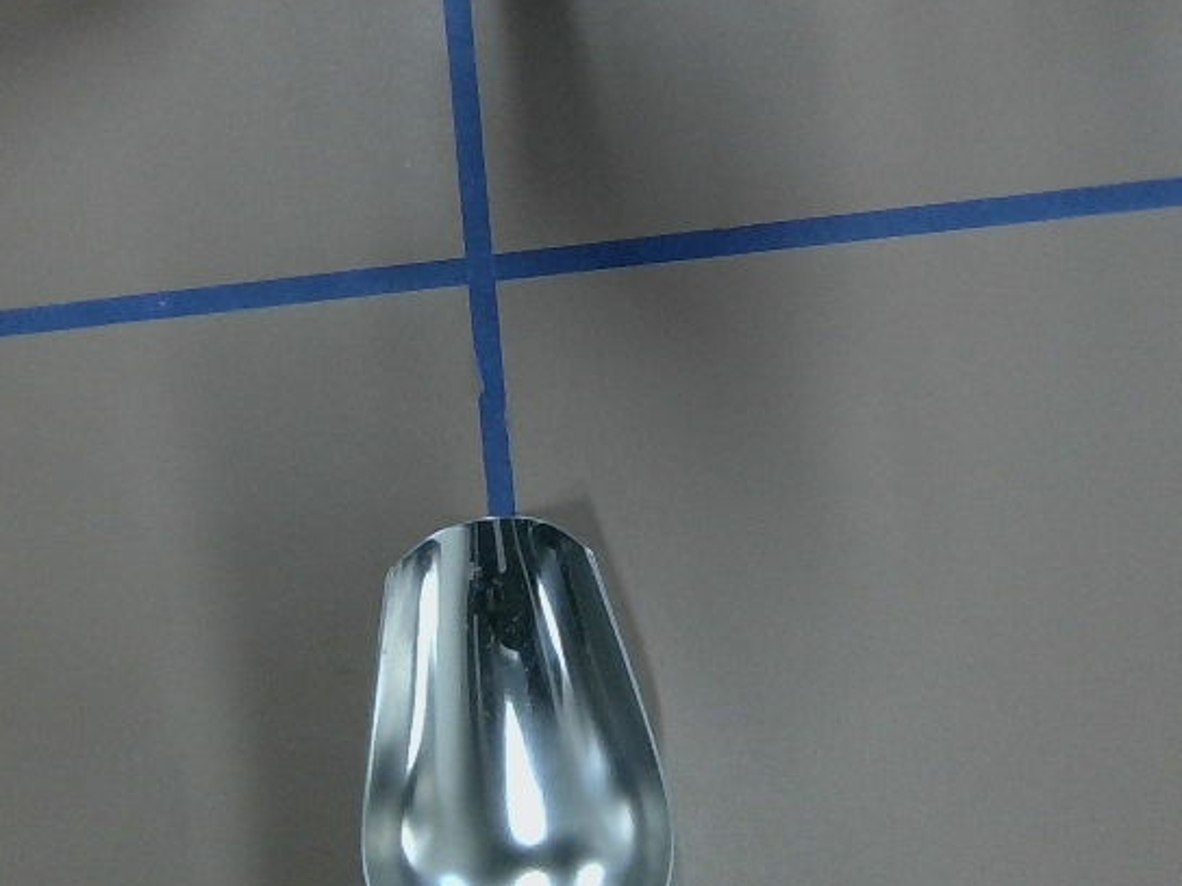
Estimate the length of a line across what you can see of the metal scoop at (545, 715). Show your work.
Actual size ≈ 9.1 cm
Edges: (372, 715), (646, 715)
Apparent size = 646 − 372 = 274 px
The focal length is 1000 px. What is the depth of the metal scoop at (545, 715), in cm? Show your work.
Distance = focal length × actual size / apparent size = 1000 × 9.1 / 274 = 33.2 cm
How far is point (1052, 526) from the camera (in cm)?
34.7
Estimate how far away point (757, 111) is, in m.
0.361
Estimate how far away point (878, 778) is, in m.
0.346
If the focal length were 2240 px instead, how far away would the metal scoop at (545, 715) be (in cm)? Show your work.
Distance = focal length × actual size / apparent size = 2240 × 9.1 / 274 = 74.4 cm
